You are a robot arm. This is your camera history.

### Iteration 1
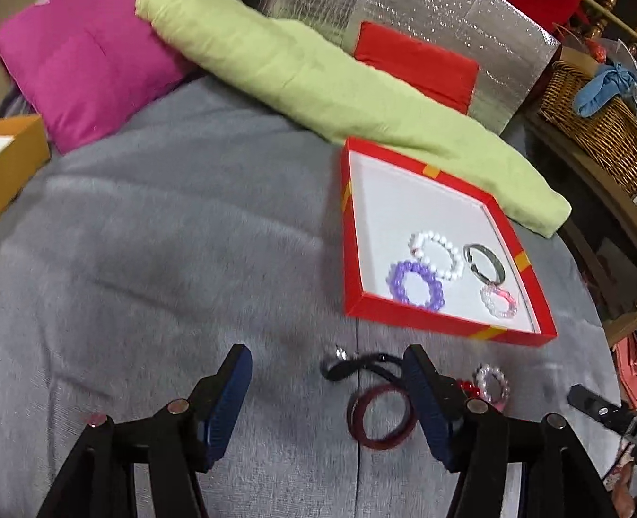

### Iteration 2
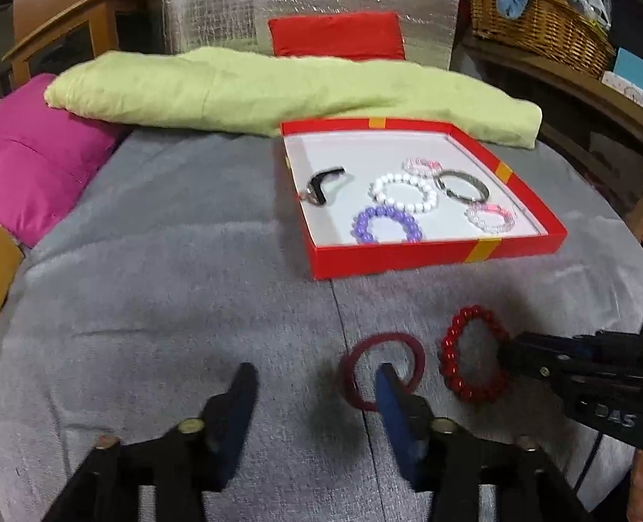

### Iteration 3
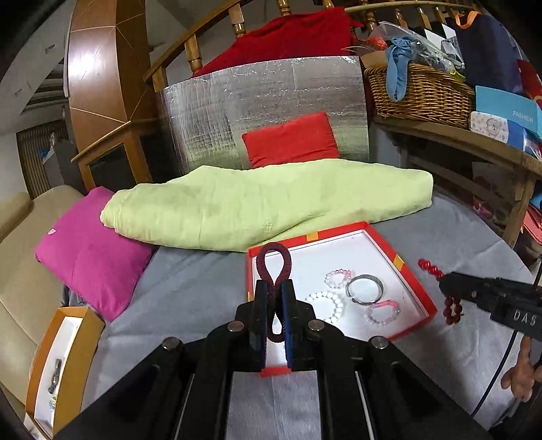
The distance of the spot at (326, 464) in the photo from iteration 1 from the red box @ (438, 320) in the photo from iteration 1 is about 138 mm.
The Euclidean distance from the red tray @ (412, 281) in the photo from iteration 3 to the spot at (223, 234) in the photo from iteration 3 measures 382 mm.
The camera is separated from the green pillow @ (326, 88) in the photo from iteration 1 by 354 mm.
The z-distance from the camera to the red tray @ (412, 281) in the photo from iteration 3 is 279 mm.
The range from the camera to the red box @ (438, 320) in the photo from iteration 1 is 213 mm.
